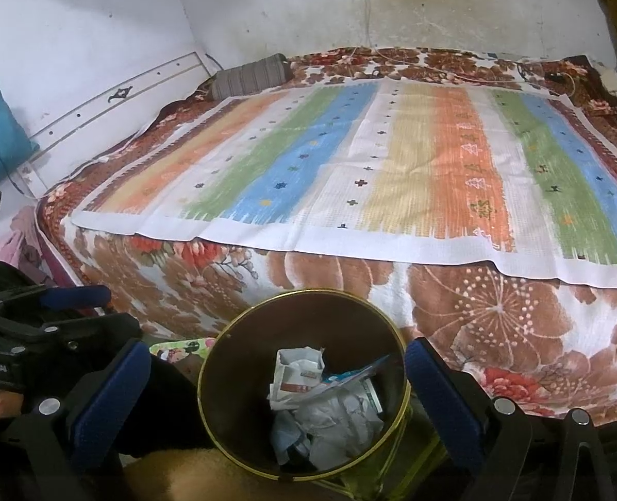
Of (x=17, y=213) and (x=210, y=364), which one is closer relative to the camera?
(x=210, y=364)

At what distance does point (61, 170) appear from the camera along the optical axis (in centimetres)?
93.2

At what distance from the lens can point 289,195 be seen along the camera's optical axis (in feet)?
1.697

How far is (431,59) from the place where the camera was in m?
1.048

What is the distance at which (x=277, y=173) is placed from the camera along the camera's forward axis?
587 millimetres

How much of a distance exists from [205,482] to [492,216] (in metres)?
0.487

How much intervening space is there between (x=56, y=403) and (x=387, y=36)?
1528 mm

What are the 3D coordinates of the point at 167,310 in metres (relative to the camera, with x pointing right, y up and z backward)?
(-0.337, -0.146, -0.700)

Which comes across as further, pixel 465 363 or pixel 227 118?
pixel 227 118

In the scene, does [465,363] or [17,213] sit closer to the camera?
[465,363]

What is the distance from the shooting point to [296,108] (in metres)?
0.919

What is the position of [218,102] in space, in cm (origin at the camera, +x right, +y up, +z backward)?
(-37.7, 64.5, -122.5)

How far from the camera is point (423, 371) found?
106mm

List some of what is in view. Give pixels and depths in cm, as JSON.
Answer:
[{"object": "floral blanket", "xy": [512, 329], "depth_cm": 30.5}]

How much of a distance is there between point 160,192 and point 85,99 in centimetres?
89.1

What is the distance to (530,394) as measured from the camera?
13.07 inches

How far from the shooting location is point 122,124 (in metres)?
1.144

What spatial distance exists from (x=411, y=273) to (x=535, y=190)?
28.1 cm
